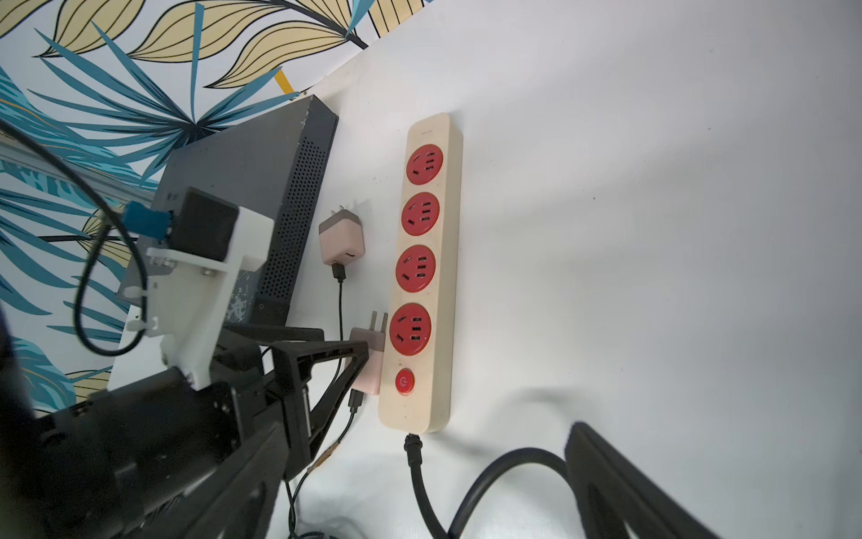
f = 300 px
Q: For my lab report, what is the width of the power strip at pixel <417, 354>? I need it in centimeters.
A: ~5.1 cm
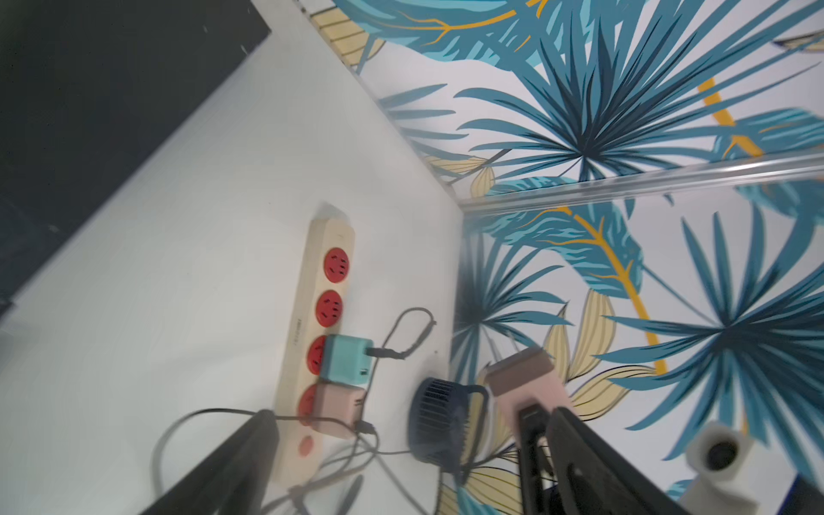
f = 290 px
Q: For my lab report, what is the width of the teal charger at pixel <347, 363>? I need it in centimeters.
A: ~5.0 cm
